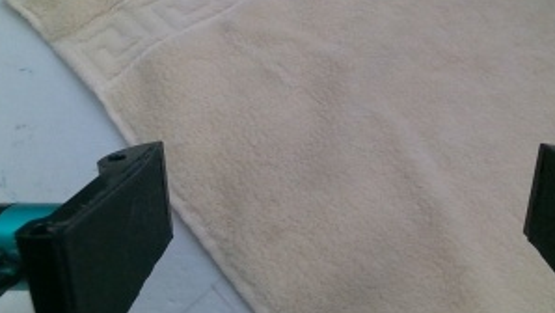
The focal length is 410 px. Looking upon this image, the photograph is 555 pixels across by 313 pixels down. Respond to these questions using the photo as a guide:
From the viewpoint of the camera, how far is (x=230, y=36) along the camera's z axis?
0.234 m

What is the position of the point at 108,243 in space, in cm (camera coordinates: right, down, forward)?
(-3.0, 1.5, 7.4)

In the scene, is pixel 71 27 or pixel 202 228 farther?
pixel 71 27

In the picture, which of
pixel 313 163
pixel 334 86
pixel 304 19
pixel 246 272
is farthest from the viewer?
pixel 304 19

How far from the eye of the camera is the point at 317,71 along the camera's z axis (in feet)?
0.739

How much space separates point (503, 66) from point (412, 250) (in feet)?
0.457

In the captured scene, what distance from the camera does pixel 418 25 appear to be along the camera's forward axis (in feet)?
0.820

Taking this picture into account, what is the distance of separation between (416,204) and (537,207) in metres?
0.100

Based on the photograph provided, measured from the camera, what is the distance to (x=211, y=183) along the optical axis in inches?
7.44

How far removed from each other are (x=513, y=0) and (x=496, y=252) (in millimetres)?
190

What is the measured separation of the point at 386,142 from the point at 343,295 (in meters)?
0.080

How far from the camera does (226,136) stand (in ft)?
0.661

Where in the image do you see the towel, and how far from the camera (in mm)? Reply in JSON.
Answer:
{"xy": [395, 103], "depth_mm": 217}

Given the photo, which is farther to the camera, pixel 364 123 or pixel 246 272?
pixel 364 123

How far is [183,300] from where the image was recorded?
0.164 meters

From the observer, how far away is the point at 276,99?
21.4cm

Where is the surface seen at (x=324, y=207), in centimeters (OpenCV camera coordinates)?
(2.2, 2.3, 18.6)

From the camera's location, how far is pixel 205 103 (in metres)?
0.210
